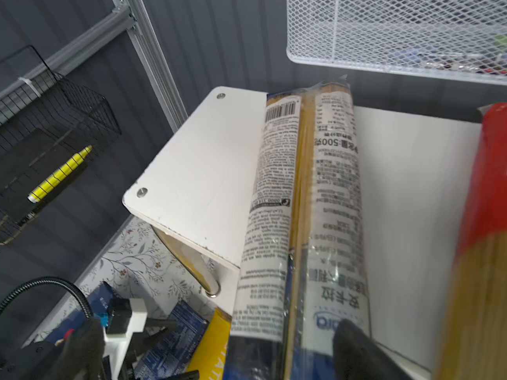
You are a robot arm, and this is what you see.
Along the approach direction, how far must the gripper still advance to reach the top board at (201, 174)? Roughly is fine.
19 cm
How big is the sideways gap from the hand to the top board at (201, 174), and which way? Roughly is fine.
2 cm to the left
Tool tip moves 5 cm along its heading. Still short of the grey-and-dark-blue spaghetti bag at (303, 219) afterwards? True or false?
true
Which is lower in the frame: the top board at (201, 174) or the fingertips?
the fingertips
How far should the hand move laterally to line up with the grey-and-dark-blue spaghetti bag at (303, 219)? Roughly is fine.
6 cm to the right
